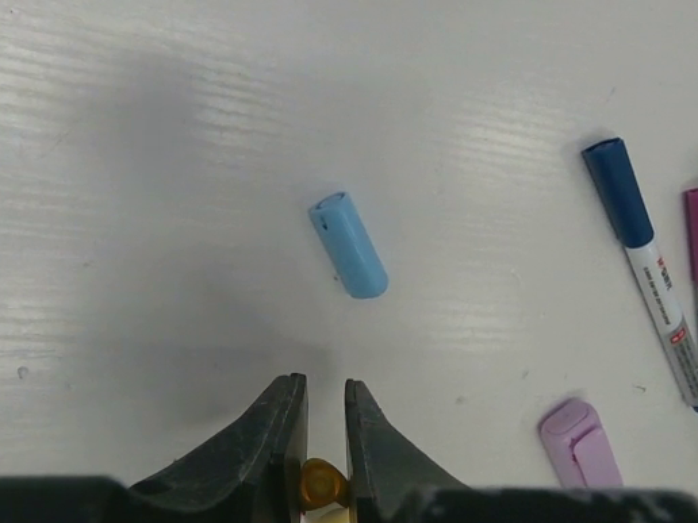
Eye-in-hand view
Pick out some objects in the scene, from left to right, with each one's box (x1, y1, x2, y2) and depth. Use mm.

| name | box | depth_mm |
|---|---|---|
| light blue marker cap | [308, 192, 388, 299] | 146 |
| pink eraser | [540, 399, 624, 488] | 201 |

